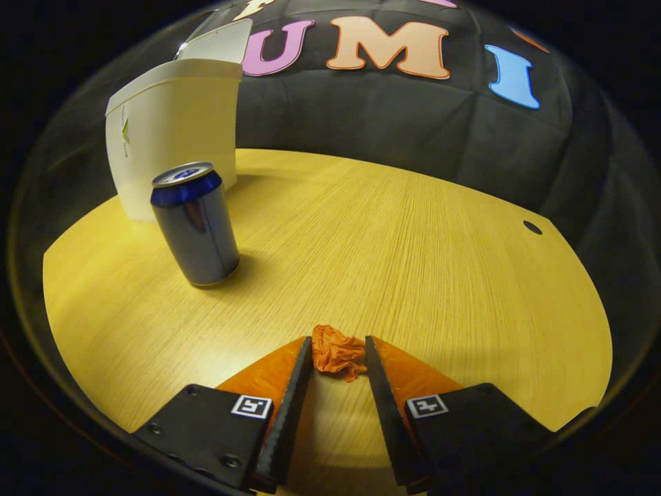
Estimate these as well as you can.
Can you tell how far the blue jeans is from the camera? no blue jeans in view
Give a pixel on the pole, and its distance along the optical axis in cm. not in the image
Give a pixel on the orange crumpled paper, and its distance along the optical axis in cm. 335,356, 12.6 cm
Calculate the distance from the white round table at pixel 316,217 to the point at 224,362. not found
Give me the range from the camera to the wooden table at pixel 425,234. ~29.7 cm
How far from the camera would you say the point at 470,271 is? ~23.8 cm
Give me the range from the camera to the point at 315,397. ~11.8 cm
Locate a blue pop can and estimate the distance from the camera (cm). 194,224, 15.4 cm
